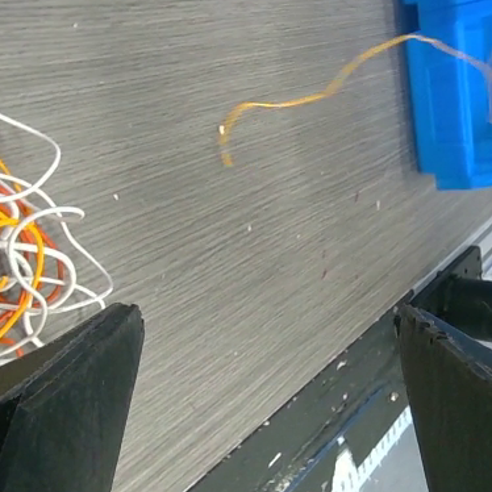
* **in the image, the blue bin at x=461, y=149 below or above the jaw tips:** above
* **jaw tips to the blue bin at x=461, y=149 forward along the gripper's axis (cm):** 26.9
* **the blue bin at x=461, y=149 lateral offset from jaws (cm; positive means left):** -16.1
